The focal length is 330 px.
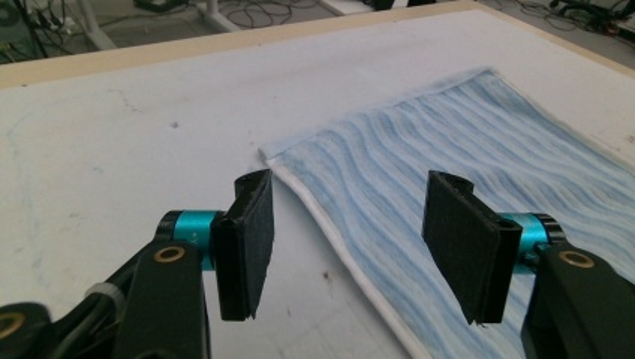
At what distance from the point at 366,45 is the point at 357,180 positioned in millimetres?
218

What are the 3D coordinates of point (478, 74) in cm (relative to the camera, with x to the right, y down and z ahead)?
(17.9, -11.8, 36.1)

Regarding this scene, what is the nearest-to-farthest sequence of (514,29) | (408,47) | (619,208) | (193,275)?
(193,275) → (619,208) → (408,47) → (514,29)

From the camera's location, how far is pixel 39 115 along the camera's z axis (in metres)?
0.23

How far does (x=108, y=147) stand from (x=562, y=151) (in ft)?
1.17

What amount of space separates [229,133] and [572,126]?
31.9 cm

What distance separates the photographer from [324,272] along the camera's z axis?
0.17 metres

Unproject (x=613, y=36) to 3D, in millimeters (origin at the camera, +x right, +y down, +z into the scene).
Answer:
(2346, -1137, 2569)

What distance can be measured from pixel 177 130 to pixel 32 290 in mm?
125

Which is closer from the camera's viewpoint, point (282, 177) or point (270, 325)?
point (270, 325)

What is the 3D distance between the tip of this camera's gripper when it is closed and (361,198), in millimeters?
100

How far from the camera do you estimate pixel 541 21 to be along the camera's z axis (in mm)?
2626

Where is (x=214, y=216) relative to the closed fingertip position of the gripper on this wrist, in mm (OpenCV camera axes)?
(-34, 1, -36)

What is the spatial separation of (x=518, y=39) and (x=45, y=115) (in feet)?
1.80

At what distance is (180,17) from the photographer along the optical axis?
1.79 meters

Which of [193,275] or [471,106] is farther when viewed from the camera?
[471,106]

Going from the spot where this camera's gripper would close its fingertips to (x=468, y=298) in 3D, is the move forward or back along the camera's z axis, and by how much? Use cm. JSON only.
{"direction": "back", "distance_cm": 3.5}

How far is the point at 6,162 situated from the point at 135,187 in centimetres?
8.0

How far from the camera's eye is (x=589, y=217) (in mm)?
227

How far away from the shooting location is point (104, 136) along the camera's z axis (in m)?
0.22

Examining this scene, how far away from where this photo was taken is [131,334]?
48 mm

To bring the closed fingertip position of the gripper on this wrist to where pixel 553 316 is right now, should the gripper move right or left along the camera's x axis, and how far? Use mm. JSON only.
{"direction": "right", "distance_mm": 34}

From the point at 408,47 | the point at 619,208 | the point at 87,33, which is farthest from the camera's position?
the point at 87,33

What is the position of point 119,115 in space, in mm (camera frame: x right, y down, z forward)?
(-145, -47, 236)

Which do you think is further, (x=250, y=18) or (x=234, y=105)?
(x=250, y=18)

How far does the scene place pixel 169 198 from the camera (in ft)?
0.63

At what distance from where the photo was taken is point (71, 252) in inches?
6.36
